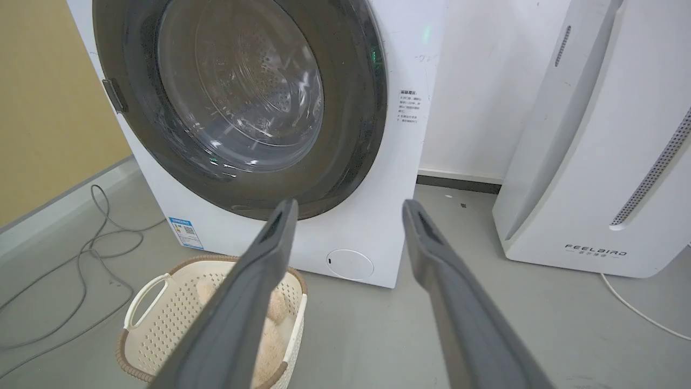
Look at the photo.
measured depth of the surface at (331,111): 39 cm
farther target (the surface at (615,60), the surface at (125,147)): the surface at (125,147)
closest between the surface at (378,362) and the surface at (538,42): the surface at (378,362)
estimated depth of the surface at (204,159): 53 cm
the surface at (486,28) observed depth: 72 cm
